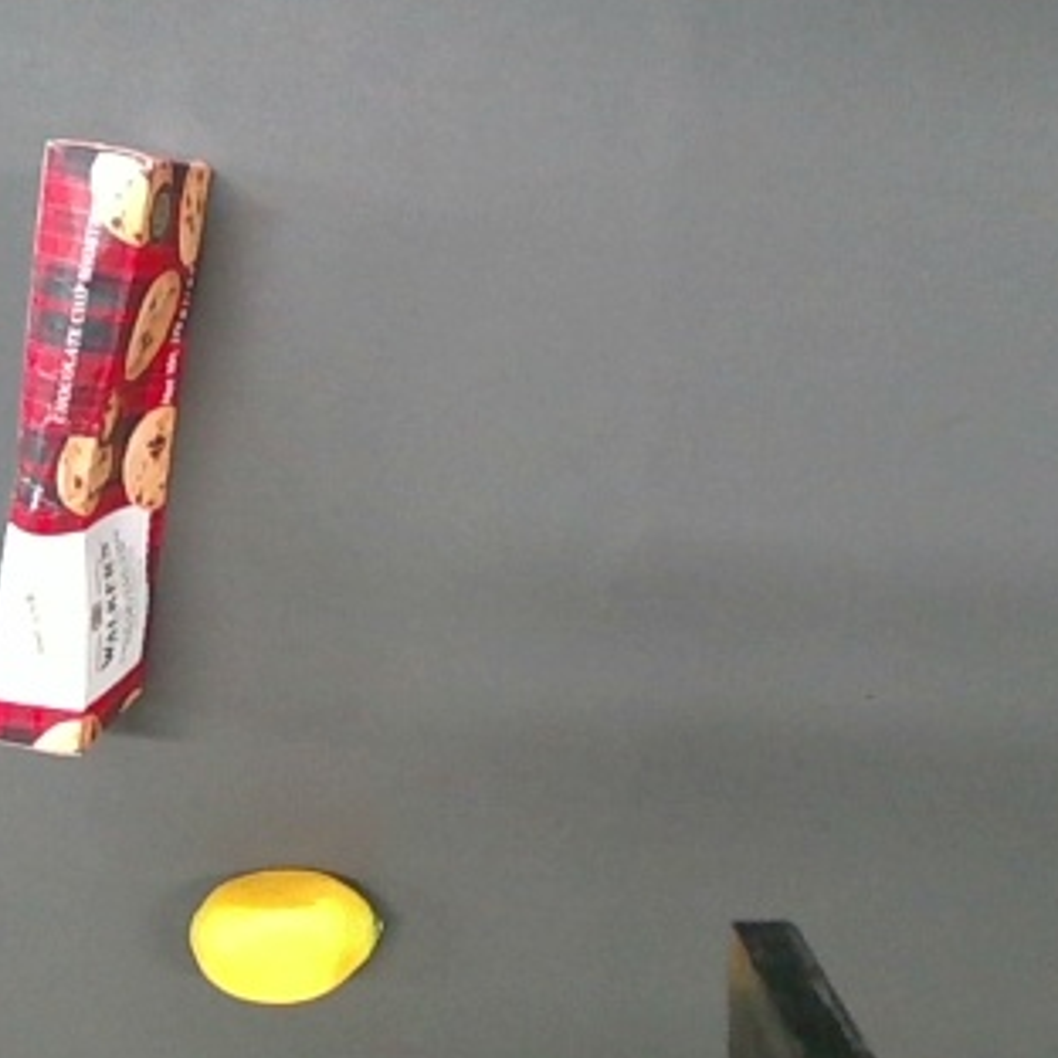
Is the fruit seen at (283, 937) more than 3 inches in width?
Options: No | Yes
No
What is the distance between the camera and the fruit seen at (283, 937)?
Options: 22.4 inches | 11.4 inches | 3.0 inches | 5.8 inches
22.4 inches
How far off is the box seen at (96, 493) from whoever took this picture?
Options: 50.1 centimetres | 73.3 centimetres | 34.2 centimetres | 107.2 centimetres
50.1 centimetres
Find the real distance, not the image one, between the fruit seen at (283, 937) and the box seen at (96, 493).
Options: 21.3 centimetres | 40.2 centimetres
21.3 centimetres
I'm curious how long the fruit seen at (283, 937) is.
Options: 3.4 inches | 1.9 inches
3.4 inches
